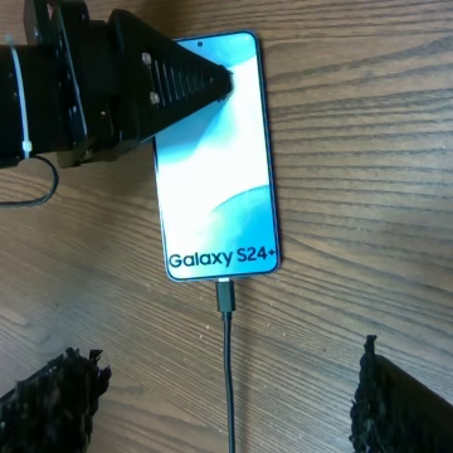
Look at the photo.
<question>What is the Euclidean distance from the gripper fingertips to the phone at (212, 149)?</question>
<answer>19.6 cm</answer>
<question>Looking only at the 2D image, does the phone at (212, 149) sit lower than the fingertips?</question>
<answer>no</answer>
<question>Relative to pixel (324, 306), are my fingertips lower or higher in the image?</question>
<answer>lower</answer>
